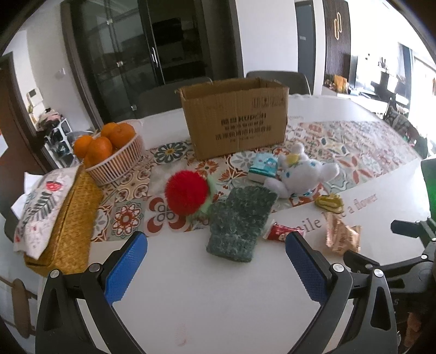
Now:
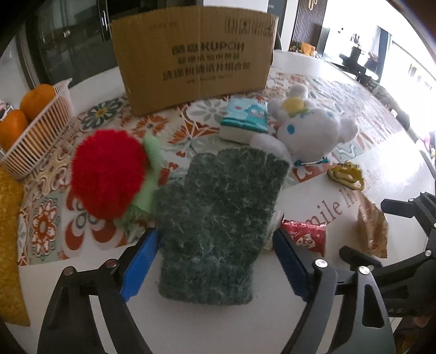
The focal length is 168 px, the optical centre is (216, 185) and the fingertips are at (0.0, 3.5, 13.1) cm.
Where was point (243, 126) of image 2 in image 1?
[260, 173]
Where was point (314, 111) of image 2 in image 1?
[303, 163]
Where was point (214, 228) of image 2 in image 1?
[237, 222]
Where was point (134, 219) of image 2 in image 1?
[198, 217]
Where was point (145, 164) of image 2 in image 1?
[207, 191]
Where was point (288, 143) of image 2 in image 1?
[286, 183]
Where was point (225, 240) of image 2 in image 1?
[242, 228]
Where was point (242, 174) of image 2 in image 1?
[253, 198]
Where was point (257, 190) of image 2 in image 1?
[260, 206]
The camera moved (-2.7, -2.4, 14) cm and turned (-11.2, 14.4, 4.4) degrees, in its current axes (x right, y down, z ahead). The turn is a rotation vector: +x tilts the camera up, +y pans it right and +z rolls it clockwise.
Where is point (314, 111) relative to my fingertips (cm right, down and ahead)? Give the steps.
Match in image 1: (303, 163)
Lens distortion: too large to triangulate
Estimated depth ≈ 14.7 cm
Right of the camera ≈ 10.8 cm
Down from the camera ≈ -8.0 cm
Offset = (right, down, depth) - fingertips = (10.8, -8.0, 14.7) - (0.0, 3.5, 13.1) = (10.8, -11.5, 1.6) cm
Would the fingertips close on that exact spot? no
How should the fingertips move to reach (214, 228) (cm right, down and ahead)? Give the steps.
Match in image 1: (237, 222)
Lens distortion: small
Corrected for the turn = (237, 222) rotated by (11.2, -14.4, -4.4) degrees = (196, 188)
Parallax in y = 188 - 228 = -40 px
Pixels from centre = 188 - 185 = 3 px
Depth = (focal length · move down - pixels from centre · move ahead) / parallax = (168 · (-2.4) - 3 · 14) / (-40) = (-403.2 - 42) / (-40) = -445.2 / (-40) = 11.1 cm
Right of the camera = (x - centre x) · depth / focal length = (214 - 216) · 11.1 / 168 = -0.1 cm
Down from the camera = (y - centre y) · depth / focal length = (228 - 185) · 11.1 / 168 = 2.8 cm
Offset = (right, down, depth) - fingertips = (-0.1, 2.8, 11.1) - (0.0, 3.5, 13.1) = (-0.1, -0.7, -2.0) cm
Would the fingertips close on that exact spot? maybe
